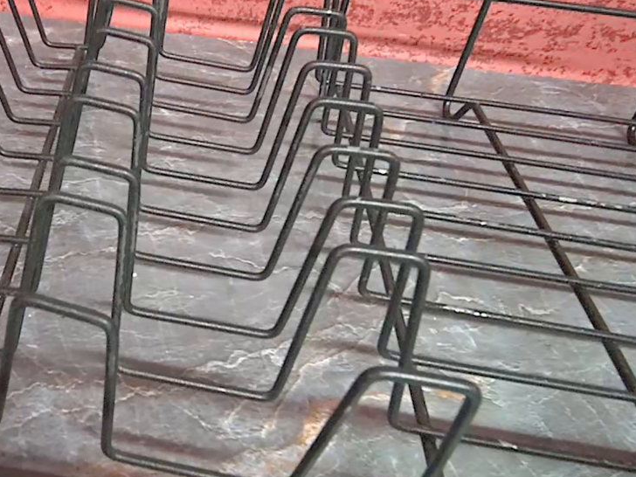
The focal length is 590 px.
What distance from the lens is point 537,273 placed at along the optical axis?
0.319 meters

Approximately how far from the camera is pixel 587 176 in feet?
1.318

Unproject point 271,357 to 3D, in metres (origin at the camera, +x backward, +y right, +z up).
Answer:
(-0.238, -0.020, -0.043)

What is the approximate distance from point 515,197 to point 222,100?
6.37 inches

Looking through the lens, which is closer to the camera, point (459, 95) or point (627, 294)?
point (627, 294)

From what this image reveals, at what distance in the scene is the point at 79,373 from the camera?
201mm

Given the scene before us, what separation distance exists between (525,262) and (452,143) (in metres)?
0.087

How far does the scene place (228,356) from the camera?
231 mm

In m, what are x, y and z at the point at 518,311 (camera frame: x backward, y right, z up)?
(-0.303, 0.078, -0.029)

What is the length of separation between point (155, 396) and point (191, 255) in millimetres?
73

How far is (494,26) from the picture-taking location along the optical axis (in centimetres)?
48.0

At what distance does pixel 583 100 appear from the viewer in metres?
0.465

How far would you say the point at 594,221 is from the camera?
1.213 ft

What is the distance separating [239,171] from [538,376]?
151mm

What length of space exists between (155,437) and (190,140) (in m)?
0.164

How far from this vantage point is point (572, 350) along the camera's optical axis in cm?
29.6

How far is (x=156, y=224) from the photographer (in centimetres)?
26.8

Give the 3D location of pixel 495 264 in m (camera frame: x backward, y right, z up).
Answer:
(-0.313, 0.072, -0.011)

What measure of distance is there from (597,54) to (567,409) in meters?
0.315
